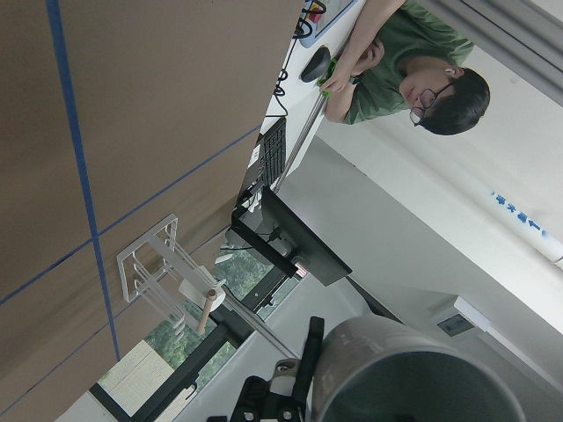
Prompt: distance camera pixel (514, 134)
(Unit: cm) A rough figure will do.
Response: approx. 244 cm

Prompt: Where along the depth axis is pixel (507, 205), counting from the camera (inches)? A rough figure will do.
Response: approx. 94 in

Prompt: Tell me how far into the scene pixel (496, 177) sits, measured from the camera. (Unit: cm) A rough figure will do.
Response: approx. 266 cm

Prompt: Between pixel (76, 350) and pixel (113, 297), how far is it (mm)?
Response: approx. 162 mm

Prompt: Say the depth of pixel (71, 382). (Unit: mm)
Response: approx. 1005 mm

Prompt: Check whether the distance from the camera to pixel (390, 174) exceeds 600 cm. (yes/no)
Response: no

